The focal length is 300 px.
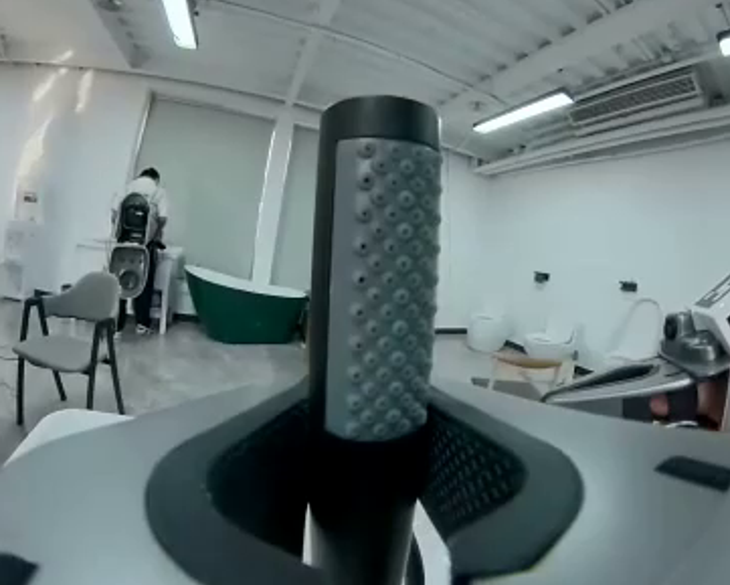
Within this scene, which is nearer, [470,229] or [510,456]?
[510,456]

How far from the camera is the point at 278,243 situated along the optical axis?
3.607 m

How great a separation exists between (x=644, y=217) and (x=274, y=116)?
4.410m

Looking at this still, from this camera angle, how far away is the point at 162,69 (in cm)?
243.6

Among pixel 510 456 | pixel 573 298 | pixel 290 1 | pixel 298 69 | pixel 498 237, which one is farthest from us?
pixel 498 237

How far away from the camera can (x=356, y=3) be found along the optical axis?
1.625 meters

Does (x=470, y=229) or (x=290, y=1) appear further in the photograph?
(x=470, y=229)

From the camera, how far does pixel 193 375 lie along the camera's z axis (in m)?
2.155

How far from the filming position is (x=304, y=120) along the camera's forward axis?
11.096ft

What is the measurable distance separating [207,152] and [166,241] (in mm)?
1154

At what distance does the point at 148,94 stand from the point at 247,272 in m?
2.474

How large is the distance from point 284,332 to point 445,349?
201.2 centimetres

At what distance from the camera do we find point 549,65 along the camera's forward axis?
1.783 meters

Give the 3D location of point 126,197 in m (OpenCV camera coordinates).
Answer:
(-1.993, -0.704, 2.068)

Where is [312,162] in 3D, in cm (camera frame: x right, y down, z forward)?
(-67.3, -162.4, 359.6)

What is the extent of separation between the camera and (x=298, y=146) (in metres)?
3.497

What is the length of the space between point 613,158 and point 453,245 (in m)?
2.413

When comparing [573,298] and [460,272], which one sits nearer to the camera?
[573,298]

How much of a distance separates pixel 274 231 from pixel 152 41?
2.539 m

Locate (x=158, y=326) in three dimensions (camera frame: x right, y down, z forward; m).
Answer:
(-2.060, 0.420, 2.793)

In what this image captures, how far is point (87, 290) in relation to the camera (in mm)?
1321

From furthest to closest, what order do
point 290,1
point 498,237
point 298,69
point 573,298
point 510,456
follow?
point 498,237 > point 573,298 > point 298,69 > point 290,1 > point 510,456

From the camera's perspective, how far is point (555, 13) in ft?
4.481
